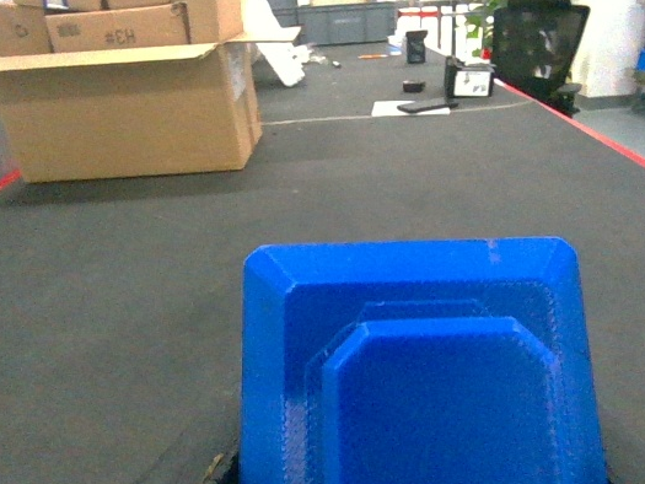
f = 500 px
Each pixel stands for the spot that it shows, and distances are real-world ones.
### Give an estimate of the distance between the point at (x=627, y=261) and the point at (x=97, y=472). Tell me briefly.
650 millimetres

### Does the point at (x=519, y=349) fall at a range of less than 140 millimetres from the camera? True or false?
True.

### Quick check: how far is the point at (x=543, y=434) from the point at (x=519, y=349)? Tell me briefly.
12 millimetres or so.

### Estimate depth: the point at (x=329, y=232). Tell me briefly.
778 millimetres.

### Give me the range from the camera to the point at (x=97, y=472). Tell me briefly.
It's about 424 millimetres away.

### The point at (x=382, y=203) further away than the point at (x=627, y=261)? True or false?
True.

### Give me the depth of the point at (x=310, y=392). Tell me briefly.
Maybe 65 millimetres.

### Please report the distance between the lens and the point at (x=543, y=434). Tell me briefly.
Maybe 62 millimetres.

